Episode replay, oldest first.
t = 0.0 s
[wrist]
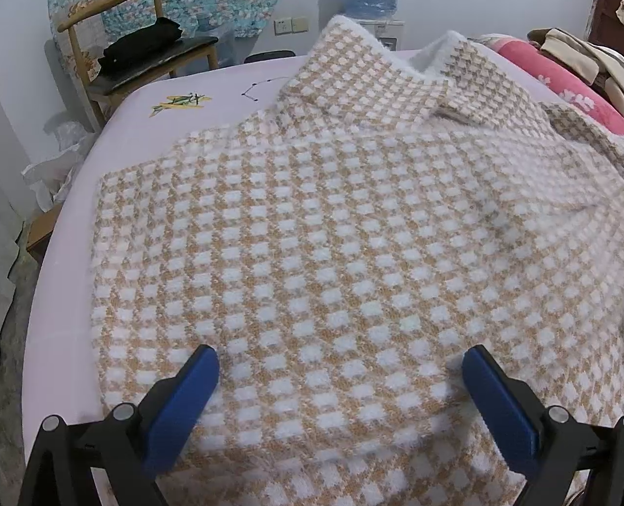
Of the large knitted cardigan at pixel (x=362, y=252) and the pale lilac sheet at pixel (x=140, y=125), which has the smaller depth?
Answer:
The large knitted cardigan.
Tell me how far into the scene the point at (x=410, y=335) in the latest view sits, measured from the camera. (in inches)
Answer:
Approximately 4.2 in.
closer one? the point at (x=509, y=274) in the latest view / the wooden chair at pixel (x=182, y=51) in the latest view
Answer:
The point at (x=509, y=274) in the latest view.
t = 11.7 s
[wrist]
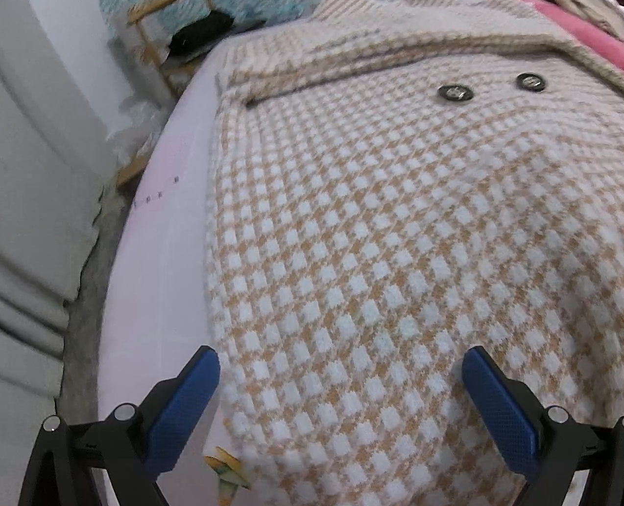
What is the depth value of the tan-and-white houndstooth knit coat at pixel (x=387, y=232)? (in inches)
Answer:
Approximately 5.3 in.
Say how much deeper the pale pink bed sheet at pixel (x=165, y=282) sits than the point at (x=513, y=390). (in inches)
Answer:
Approximately 4.1 in.
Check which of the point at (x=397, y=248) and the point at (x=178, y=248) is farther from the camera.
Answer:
The point at (x=178, y=248).
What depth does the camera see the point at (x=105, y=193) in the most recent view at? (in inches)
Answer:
Approximately 50.5 in.
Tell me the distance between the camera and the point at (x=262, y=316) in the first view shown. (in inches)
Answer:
Approximately 4.5 in.
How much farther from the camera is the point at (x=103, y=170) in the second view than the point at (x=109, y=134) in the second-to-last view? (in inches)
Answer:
39.3 in.
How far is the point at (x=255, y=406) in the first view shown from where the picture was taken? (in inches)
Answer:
Approximately 3.7 in.
